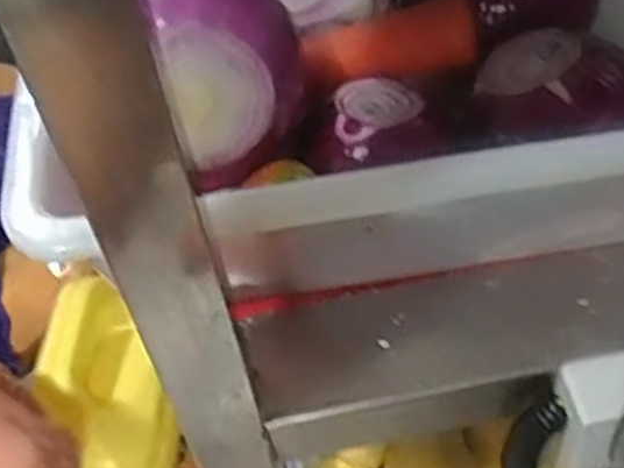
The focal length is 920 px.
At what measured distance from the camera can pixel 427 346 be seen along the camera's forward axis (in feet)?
1.273

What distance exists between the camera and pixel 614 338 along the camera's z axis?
14.70 inches

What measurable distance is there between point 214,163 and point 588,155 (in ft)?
0.450

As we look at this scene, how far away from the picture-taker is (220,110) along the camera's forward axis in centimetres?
34.1

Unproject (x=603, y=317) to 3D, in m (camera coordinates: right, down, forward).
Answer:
(0.121, 0.034, 0.381)

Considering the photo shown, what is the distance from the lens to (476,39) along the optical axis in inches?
15.43

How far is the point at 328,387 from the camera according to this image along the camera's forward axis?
38.4cm

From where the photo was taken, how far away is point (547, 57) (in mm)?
365

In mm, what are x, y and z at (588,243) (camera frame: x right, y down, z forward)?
(120, 4, 399)

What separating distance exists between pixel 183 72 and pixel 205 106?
1.5cm

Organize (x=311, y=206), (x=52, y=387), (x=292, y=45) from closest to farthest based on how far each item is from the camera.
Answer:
(x=311, y=206)
(x=292, y=45)
(x=52, y=387)

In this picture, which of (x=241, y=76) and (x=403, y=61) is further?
(x=403, y=61)

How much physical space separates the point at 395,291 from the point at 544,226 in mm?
71

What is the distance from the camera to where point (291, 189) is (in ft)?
1.084

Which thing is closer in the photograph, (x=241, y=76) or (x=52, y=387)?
(x=241, y=76)

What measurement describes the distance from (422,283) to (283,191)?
0.315ft

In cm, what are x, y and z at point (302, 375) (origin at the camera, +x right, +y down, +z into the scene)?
(-0.4, 5.9, 38.6)

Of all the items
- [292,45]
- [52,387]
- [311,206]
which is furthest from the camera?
[52,387]

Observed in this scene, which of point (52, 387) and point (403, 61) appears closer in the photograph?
point (403, 61)

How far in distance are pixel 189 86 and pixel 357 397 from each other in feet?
0.471

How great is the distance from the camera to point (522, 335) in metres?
0.381

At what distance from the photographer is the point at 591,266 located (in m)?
0.394

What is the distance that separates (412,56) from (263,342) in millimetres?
137
